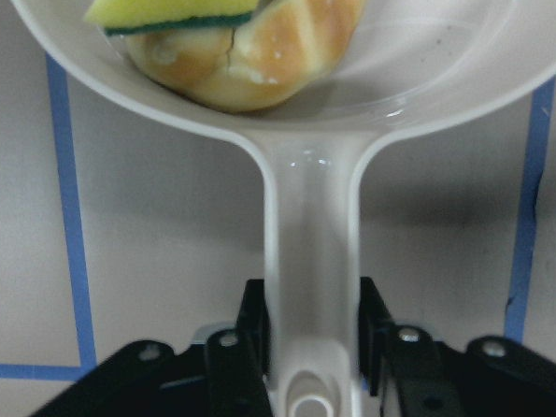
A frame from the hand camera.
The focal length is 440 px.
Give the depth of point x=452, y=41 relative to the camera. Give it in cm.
18.3 cm

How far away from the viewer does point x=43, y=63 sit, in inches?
8.4 in

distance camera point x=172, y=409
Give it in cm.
10.3 cm

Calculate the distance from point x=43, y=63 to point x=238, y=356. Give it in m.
0.187 m

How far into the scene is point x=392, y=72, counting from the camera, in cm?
18.7 cm

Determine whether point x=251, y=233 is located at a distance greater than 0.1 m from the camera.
Yes

